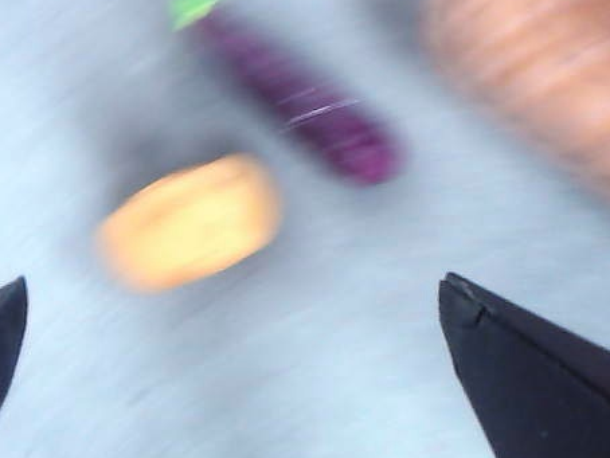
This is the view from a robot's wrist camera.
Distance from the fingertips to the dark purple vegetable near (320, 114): 204 millimeters.
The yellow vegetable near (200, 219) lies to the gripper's left.
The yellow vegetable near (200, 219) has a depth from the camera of 304 millimeters.
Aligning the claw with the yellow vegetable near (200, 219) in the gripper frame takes 18 millimeters to the left and 57 millimeters down.
